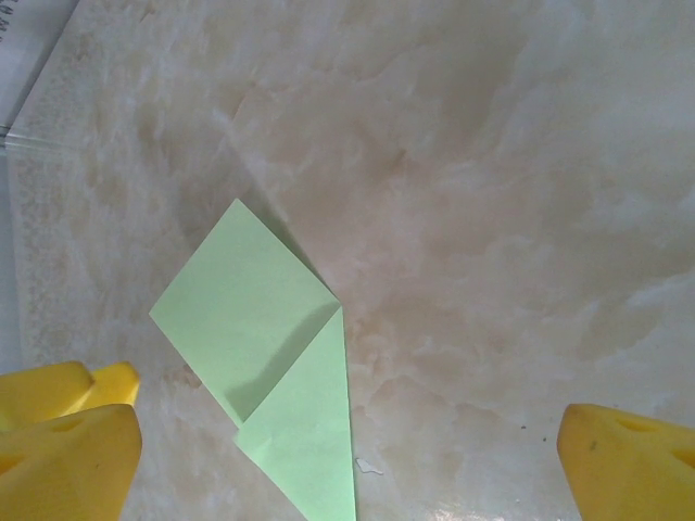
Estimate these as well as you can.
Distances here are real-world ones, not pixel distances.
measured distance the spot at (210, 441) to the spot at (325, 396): 13.0 cm
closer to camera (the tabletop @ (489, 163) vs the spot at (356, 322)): the tabletop @ (489, 163)
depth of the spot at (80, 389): 17.9 cm
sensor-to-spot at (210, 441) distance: 31.2 cm
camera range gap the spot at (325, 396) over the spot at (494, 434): 6.1 cm
